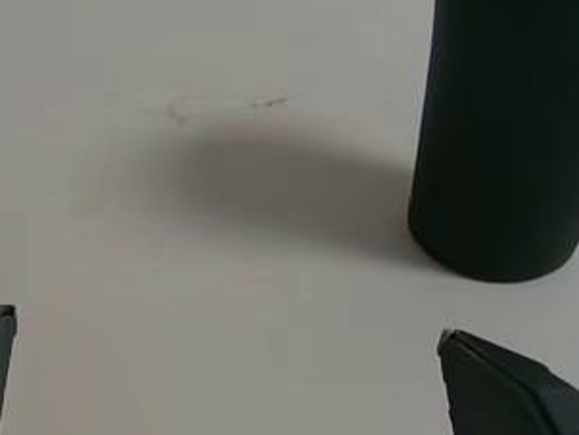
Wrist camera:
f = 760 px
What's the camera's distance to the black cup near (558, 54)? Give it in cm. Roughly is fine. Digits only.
22
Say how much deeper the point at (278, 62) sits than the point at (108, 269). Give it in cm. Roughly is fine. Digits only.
12
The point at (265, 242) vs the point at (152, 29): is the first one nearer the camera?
Yes.
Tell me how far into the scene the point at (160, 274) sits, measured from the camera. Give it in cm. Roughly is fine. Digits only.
29
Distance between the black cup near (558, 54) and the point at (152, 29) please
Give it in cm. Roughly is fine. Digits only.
28
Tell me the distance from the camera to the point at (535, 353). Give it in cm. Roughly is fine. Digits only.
26
